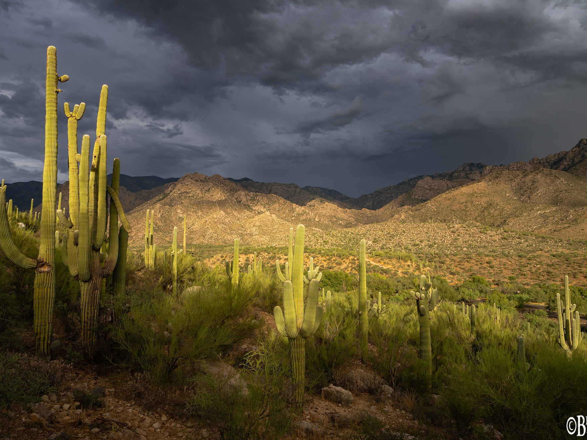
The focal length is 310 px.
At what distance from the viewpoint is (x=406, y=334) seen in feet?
31.0

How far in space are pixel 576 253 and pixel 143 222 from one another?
6701 cm

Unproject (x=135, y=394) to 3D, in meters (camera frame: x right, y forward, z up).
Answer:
(-2.41, 4.76, -2.67)

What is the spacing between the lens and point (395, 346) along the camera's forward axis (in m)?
7.64

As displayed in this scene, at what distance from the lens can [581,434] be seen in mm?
3968

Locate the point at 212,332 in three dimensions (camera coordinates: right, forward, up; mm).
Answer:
(-1614, 6183, -2246)

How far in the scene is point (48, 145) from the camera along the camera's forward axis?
18.3 ft

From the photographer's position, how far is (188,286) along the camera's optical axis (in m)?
11.6

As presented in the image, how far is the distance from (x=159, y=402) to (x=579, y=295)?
31355mm

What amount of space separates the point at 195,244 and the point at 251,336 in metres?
54.0

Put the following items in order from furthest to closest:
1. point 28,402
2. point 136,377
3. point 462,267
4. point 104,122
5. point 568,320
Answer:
point 462,267
point 568,320
point 104,122
point 136,377
point 28,402

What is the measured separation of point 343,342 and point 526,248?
4524 centimetres

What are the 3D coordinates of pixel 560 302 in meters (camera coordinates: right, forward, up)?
(9.45, 10.60, -2.94)

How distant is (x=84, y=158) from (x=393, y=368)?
7969 millimetres

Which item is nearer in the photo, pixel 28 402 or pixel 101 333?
pixel 28 402

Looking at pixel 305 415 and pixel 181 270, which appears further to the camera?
pixel 181 270

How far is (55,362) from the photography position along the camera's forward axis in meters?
4.74

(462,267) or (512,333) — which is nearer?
(512,333)

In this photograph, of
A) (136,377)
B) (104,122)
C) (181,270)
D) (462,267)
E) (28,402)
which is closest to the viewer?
(28,402)

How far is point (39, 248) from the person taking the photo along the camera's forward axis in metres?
5.16

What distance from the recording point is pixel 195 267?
573 inches

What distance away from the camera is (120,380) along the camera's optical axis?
5.15m

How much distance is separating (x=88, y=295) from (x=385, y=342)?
24.0ft
